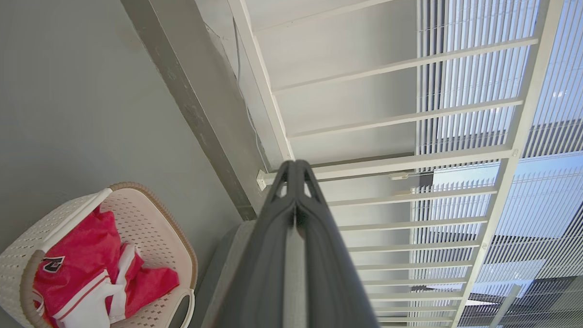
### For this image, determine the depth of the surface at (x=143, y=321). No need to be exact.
44 centimetres

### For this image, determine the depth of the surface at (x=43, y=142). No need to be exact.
36 centimetres

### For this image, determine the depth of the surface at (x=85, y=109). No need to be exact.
43 centimetres

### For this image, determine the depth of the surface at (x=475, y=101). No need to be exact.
80 centimetres

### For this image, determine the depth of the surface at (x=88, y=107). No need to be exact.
44 centimetres

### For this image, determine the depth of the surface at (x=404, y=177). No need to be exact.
104 centimetres

